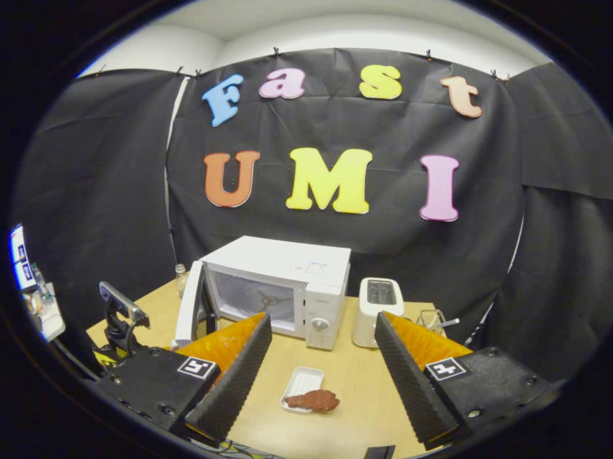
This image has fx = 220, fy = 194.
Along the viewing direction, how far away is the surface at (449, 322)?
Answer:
0.413 metres
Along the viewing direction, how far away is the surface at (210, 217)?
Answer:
1.060 metres
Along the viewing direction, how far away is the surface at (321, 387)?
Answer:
0.363 metres
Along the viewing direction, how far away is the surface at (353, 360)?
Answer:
0.458 metres
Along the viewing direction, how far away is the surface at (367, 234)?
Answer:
0.856 metres
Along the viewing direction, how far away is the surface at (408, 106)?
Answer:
0.708 metres
